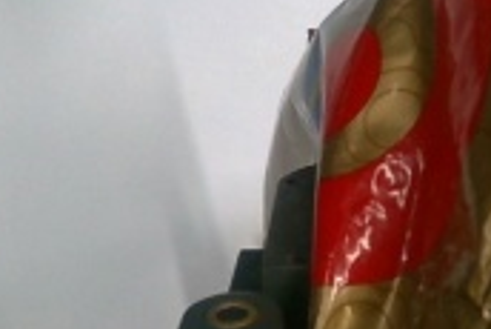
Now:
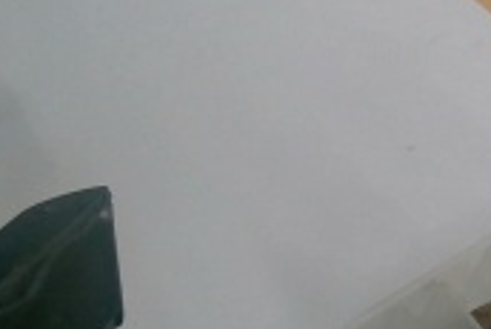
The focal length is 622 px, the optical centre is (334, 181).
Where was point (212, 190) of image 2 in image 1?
[213, 36]
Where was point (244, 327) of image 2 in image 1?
[199, 167]
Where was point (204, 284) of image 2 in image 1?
[177, 118]
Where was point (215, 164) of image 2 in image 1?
[224, 13]
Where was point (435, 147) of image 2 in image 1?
hidden
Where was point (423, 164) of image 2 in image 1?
hidden
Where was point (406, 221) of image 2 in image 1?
hidden
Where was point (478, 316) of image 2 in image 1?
hidden
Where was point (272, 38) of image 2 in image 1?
out of view
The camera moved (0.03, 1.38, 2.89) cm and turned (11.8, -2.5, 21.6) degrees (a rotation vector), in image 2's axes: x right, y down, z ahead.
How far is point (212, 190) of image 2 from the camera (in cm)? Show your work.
Same point in image 1: (213, 36)
Lens distortion: small
Without the rotation = (213, 36) rotated by (-11.8, 2.5, -21.6) degrees = (222, 212)
Disparity in y = 212 - 190 = 22 px
Pixels from centre = 212 - 181 = 31 px
Depth = (focal length * move down - pixels from centre * move ahead) / disparity = (622 * 1.38 - 31 * 2.89) / 22 = (858.36 - 89.59) / 22 = 768.77 / 22 = 34.9 cm
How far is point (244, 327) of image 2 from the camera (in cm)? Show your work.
Same point in image 1: (199, 167)
Lens distortion: small
Without the rotation = (199, 167) rotated by (-11.8, 2.5, -21.6) degrees = (252, 340)
Disparity in y = 340 - 327 = 13 px
Pixels from centre = 340 - 181 = 159 px
Depth = (focal length * move down - pixels from centre * move ahead) / disparity = (622 * 1.38 - 159 * 2.89) / 13 = (858.36 - 459.51) / 13 = 398.85 / 13 = 30.7 cm
